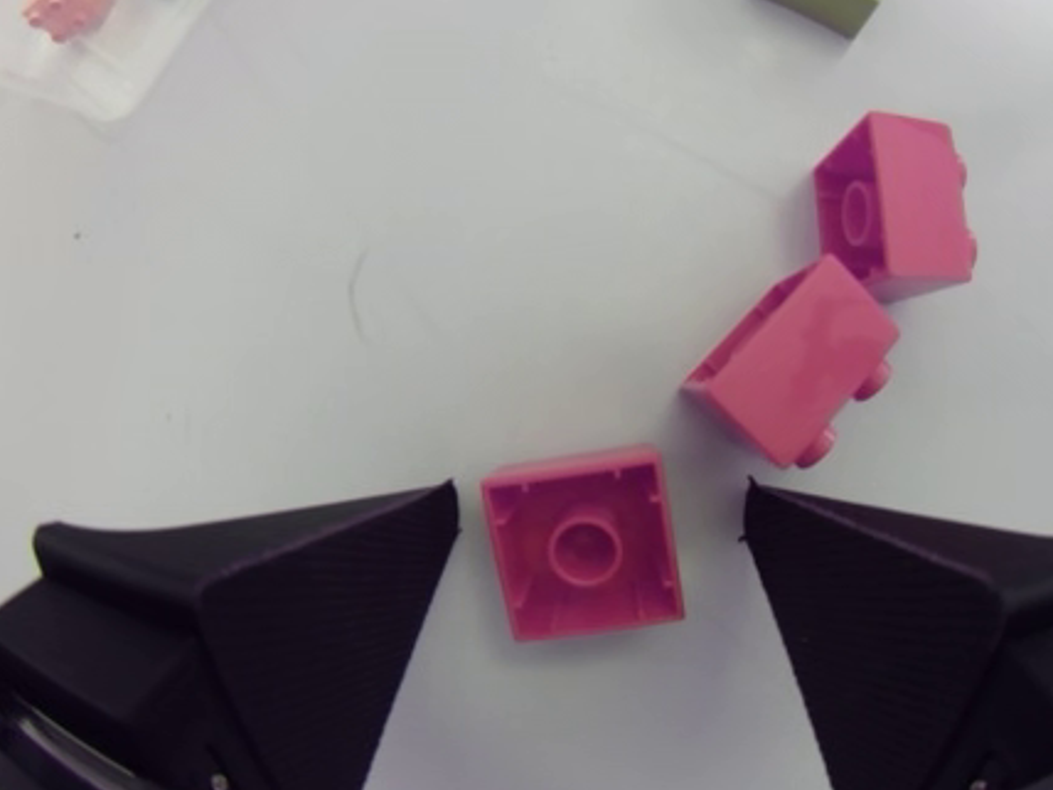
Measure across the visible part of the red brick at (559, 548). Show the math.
True size: about 3.2 cm
Opposite edges: (496, 559), (671, 531)
Size in the image = sqrt((671 - 496)^2 + (559 - 531)^2) = 177 px
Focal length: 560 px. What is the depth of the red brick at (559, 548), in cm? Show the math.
Distance = focal length * true size / size in the image = 560 * 3.2 / 177 = 10.1 cm
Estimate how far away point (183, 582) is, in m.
0.038
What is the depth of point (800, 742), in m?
0.111
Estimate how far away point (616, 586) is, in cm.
9.6
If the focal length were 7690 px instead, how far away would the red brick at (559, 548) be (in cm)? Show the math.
Distance = focal length * true size / size in the image = 7690 * 3.2 / 177 = 139.0 cm
